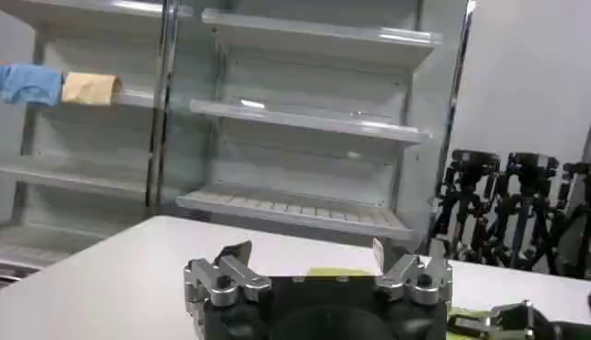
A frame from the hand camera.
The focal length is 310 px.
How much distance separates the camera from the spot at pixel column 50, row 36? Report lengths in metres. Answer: About 1.524 m.
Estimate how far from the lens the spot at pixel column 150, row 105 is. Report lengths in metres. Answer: About 1.120 m.
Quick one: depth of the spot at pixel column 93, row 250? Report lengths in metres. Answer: About 0.491 m.
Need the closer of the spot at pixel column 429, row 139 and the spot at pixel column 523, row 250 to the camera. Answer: The spot at pixel column 429, row 139.
